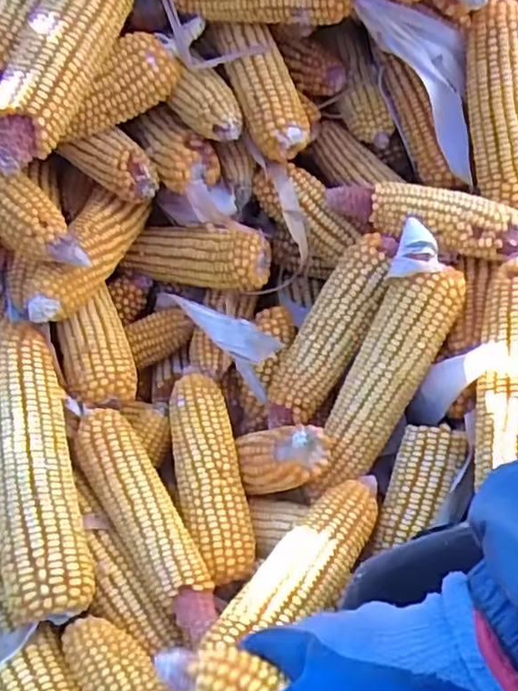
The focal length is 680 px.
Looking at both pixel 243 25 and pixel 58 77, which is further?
pixel 243 25

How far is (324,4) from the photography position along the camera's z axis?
1.778 ft

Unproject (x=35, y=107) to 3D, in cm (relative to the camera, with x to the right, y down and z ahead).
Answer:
(-15.6, -16.6, 49.2)

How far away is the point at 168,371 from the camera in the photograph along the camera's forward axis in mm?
667

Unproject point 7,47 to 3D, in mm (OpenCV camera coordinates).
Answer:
(-187, -222, 530)

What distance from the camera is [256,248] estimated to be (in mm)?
604

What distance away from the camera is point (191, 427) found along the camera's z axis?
0.556 meters

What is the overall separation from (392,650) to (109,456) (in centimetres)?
31.3

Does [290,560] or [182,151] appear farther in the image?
[182,151]

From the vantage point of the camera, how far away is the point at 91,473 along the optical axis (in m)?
0.535

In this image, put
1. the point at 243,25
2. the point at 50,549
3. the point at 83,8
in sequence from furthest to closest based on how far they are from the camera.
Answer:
the point at 243,25
the point at 83,8
the point at 50,549

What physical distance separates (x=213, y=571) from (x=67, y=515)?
12.0cm

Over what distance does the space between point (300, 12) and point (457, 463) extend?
0.380 meters

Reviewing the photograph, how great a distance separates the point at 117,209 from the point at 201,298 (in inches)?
4.58

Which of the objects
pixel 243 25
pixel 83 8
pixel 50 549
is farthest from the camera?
pixel 243 25

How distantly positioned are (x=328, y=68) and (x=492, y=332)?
0.292 metres

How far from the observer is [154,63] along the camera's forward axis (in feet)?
1.856

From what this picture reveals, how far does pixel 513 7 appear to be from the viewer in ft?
1.754

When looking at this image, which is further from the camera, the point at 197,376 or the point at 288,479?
the point at 197,376

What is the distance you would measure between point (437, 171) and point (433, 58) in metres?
0.092

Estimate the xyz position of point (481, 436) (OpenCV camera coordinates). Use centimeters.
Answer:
(16.8, 6.9, 50.1)

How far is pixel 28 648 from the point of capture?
0.460 m

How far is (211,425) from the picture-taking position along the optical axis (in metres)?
0.559
